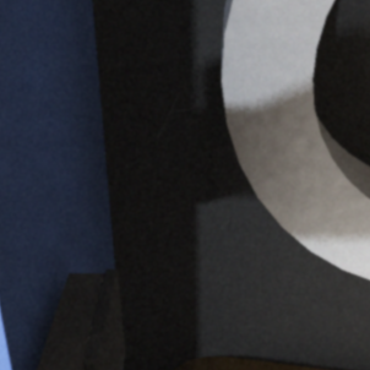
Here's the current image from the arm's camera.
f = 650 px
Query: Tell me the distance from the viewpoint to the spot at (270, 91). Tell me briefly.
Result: Looks like 13.9 cm.
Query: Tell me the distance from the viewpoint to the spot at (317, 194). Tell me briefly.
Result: Looks like 15.0 cm.
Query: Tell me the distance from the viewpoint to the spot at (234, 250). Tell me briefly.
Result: Looks like 18.7 cm.
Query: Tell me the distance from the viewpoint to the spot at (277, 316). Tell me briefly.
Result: Looks like 19.7 cm.
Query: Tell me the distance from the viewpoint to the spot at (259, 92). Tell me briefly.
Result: Looks like 13.9 cm.
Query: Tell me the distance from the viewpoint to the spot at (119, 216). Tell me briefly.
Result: Looks like 18.3 cm.
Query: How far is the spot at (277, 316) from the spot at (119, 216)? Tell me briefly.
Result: That's roughly 5.8 cm.
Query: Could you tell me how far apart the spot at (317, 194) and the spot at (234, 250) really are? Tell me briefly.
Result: Looks like 4.4 cm.
